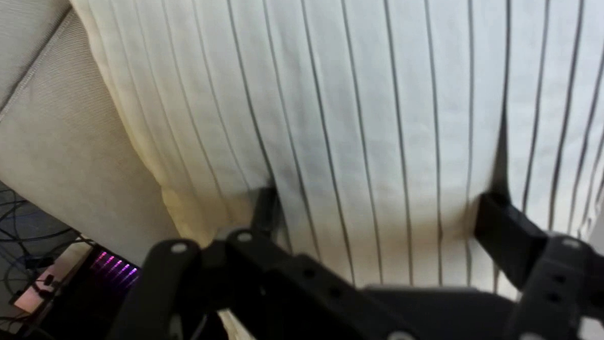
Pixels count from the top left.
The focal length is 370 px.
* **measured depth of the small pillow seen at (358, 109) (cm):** 14.0
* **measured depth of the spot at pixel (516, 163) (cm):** 14.5
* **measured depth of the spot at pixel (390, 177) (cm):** 15.1
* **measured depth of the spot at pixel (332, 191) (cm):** 15.8
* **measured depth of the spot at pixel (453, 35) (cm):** 12.7
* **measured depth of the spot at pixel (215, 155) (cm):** 16.3
